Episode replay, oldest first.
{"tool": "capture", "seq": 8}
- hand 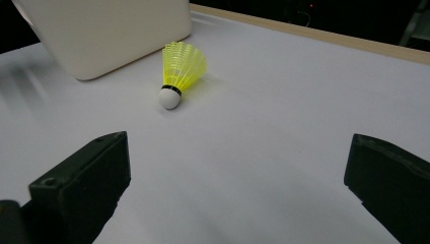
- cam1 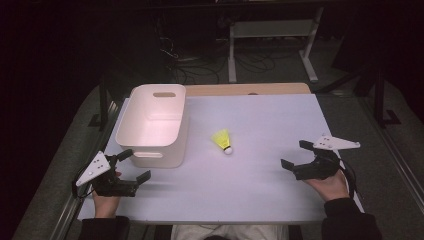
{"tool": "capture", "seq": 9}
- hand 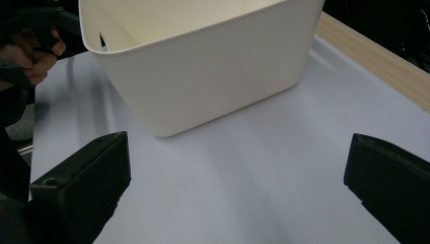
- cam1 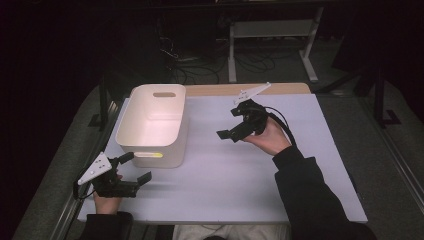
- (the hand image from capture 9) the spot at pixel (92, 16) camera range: 268 millimeters.
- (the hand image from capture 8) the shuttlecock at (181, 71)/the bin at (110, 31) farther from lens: The bin.
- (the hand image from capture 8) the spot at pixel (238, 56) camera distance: 363 millimeters.
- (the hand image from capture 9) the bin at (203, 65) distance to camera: 220 millimeters.
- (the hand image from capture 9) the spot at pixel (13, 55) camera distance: 262 millimeters.
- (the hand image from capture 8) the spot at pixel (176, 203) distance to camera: 184 millimeters.
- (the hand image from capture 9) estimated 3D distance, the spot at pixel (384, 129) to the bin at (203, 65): 241 millimeters.
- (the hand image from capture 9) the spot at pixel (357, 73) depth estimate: 337 millimeters.
